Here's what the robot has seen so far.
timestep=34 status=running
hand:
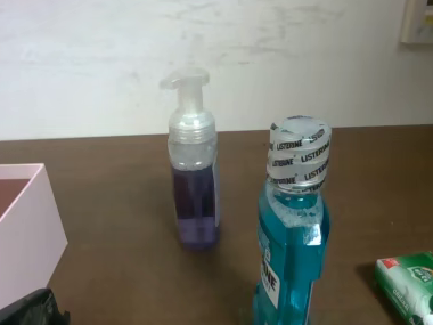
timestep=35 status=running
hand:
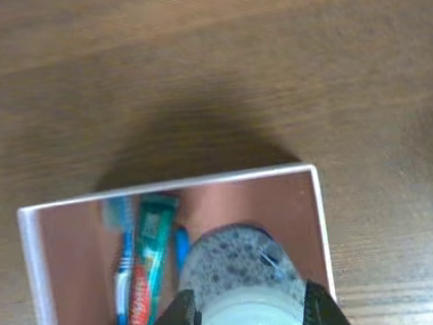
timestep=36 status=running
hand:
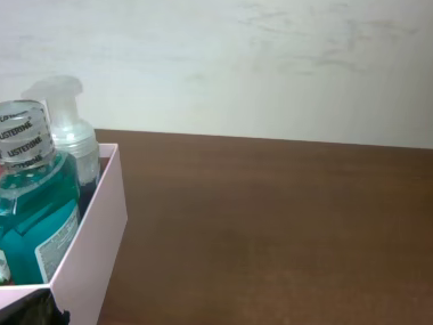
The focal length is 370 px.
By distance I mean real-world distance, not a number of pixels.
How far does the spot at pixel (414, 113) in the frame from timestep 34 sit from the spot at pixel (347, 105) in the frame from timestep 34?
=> ~12.8 centimeters
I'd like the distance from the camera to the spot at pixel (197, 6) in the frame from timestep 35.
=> ~31.7 centimeters
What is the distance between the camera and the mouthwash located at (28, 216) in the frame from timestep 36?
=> ~22.4 centimeters
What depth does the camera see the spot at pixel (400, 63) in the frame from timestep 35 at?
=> ~29.1 centimeters
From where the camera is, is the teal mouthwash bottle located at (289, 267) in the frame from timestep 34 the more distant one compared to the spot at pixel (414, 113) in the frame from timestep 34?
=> no
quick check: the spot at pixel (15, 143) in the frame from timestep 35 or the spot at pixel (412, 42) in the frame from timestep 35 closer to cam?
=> the spot at pixel (412, 42) in the frame from timestep 35
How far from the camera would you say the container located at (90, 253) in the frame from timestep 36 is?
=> ~27.8 centimeters
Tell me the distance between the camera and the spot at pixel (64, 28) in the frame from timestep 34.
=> ~55.1 centimeters
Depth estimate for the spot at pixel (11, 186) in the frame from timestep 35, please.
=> ~35.0 centimeters
